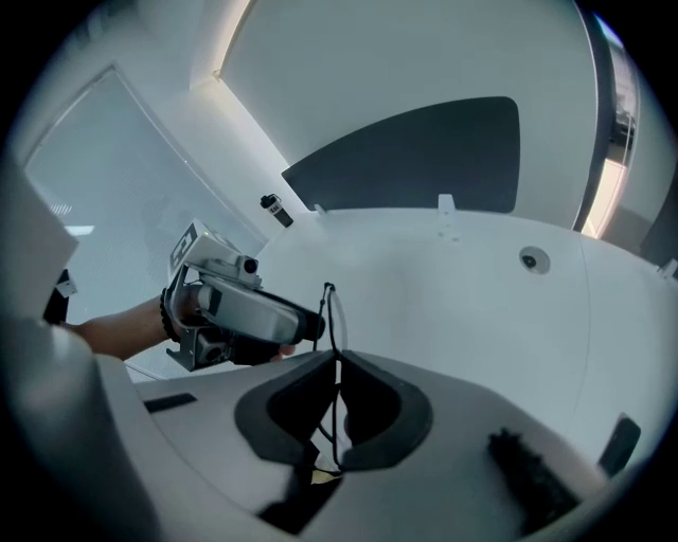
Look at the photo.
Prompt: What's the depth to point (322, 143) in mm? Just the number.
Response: 535

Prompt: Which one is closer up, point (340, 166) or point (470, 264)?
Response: point (470, 264)

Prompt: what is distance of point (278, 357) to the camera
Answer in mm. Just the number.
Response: 143

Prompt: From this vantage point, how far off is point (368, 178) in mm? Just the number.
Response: 435

